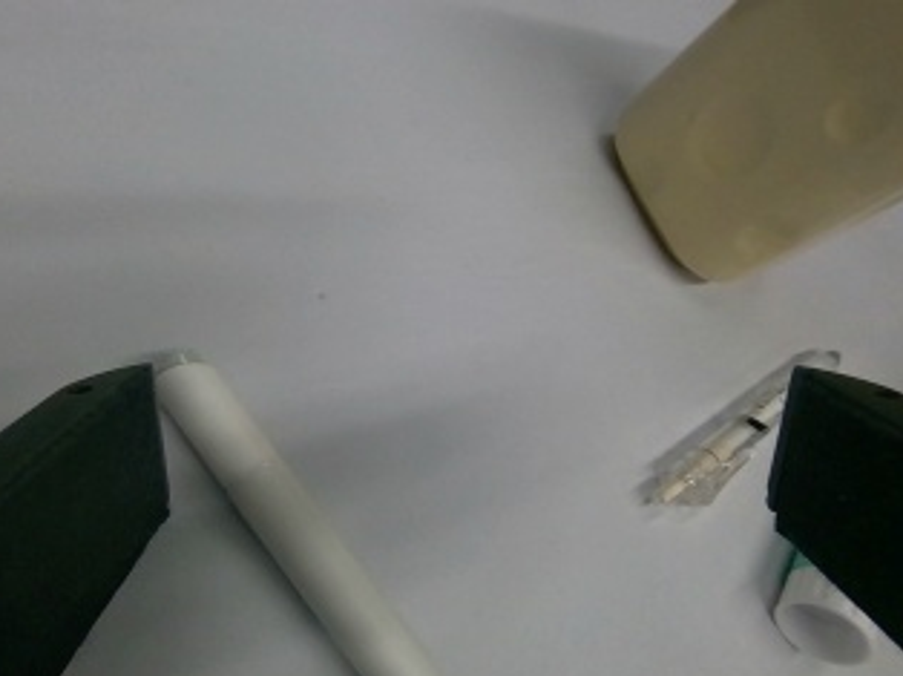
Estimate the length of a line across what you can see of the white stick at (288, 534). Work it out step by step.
Actual span ~ 1.3 cm
Edge pixels: (266, 551), (320, 511)
Apparent span = sqrt((320 - 266)**2 + (551 - 511)**2) = 67 px
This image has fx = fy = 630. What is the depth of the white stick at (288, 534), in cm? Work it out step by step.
Distance = focal length * actual span / apparent span = 630 * 1.3 / 67 = 12.2 cm
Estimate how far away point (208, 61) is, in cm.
17.7
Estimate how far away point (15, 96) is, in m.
0.145
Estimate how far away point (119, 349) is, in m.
0.135
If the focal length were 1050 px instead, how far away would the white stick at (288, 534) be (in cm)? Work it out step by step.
Distance = focal length * actual span / apparent span = 1050 * 1.3 / 67 = 20.4 cm
